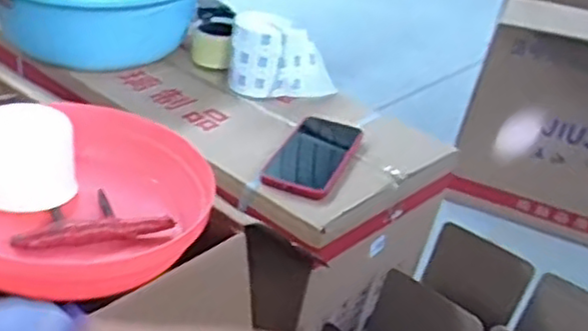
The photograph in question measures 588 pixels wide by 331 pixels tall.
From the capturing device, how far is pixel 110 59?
1.005 meters

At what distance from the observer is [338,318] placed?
3.042 ft

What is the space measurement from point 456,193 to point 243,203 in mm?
1091

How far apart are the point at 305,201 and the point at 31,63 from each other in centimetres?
52.8

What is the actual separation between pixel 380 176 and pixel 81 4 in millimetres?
440

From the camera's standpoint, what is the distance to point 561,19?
5.277ft

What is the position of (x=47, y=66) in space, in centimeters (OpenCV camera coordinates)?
(-37.6, -15.3, 102.5)

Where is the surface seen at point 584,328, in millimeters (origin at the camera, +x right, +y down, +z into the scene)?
(375, 217, 988)

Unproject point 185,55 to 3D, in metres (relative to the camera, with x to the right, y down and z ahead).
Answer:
(-0.174, -0.173, 1.096)

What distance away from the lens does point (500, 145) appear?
6.009ft

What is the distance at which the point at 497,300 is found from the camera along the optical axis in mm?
1069

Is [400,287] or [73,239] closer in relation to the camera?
[73,239]

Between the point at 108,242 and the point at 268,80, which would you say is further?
the point at 268,80

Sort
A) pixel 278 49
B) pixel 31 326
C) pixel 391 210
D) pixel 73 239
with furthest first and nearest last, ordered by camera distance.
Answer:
pixel 278 49 → pixel 391 210 → pixel 73 239 → pixel 31 326

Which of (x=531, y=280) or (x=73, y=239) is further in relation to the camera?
(x=531, y=280)

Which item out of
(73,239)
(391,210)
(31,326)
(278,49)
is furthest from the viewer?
(278,49)

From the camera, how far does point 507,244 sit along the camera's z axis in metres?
1.916

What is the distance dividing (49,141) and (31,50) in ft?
1.634

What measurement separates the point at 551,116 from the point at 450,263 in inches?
29.86

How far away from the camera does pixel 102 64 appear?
101.4cm

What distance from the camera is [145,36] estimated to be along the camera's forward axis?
38.46 inches

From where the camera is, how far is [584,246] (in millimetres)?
1831
